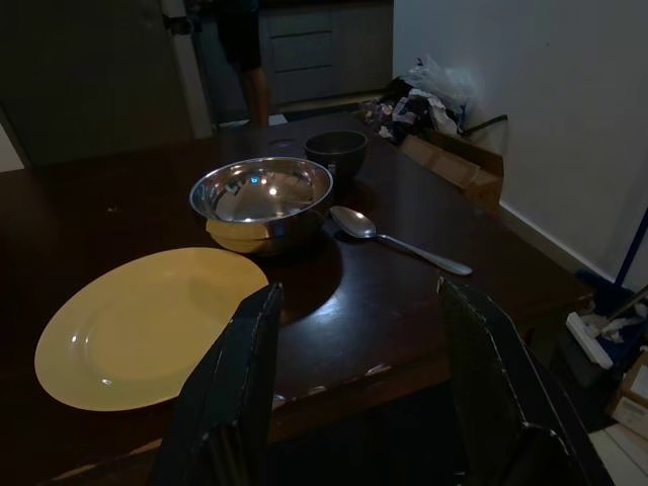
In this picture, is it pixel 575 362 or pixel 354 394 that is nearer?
pixel 354 394

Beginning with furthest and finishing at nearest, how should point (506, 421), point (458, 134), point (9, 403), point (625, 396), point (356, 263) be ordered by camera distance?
point (458, 134)
point (625, 396)
point (356, 263)
point (9, 403)
point (506, 421)

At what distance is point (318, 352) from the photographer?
34.9 cm

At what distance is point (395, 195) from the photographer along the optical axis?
57.1 centimetres

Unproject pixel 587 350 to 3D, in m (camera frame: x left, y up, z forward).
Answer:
(-0.654, -0.273, 1.017)

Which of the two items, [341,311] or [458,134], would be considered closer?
[341,311]

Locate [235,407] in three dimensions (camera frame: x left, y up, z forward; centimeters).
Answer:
(1.5, -2.7, 6.6)

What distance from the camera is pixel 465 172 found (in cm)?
130.7

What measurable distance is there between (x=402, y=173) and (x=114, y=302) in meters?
0.43

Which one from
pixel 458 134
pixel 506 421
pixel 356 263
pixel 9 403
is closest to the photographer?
pixel 506 421

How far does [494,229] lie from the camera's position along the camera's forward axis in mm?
488

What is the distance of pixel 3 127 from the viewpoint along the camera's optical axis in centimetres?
100.5

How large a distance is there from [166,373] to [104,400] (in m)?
0.05

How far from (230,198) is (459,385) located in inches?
16.86

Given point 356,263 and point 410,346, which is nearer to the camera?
point 410,346

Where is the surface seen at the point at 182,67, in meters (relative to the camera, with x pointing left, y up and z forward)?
(0.395, 0.479, 1.114)

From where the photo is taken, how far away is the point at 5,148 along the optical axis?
1.01 meters

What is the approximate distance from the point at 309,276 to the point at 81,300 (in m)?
0.23

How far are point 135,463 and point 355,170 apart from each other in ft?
1.42

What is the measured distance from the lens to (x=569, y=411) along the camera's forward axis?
0.219 ft

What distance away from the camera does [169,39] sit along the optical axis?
3.523 ft

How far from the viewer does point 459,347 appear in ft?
0.32

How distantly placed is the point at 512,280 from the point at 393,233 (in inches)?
5.69
